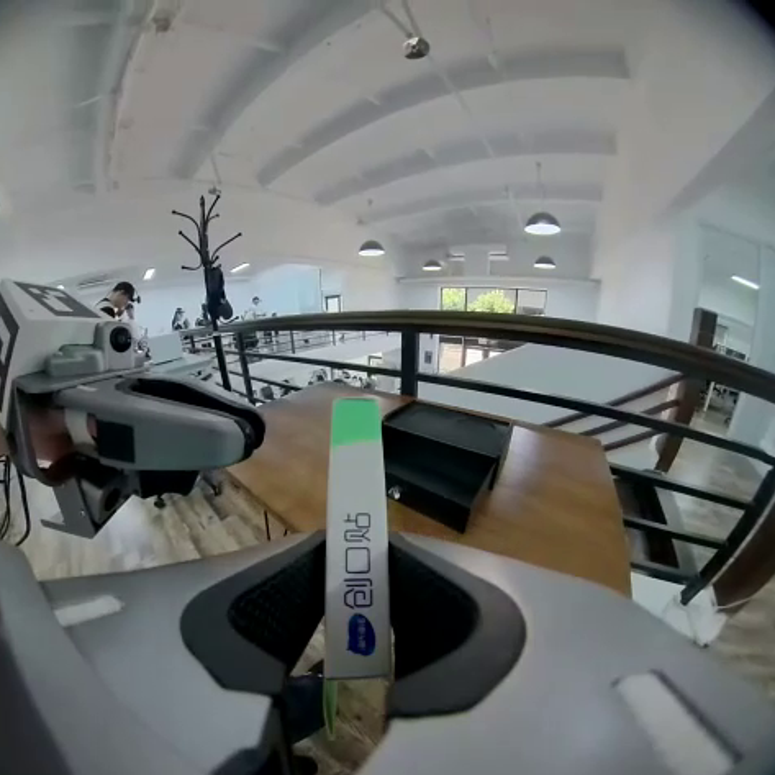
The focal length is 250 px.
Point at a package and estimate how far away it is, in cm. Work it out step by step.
Pixel: (358, 543)
Endpoints: (326, 538), (387, 538)
Span in pixels = 387 − 326 = 61 px
Real span ≈ 2.3 cm
Distance from the camera = focal length × real span ÷ span in pixels = 250 × 2.3 ÷ 61 = 9.4 cm
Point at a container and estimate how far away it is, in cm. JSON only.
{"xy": [446, 461], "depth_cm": 43.6}
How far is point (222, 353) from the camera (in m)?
1.27
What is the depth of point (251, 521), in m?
1.25
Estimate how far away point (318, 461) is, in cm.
51.1
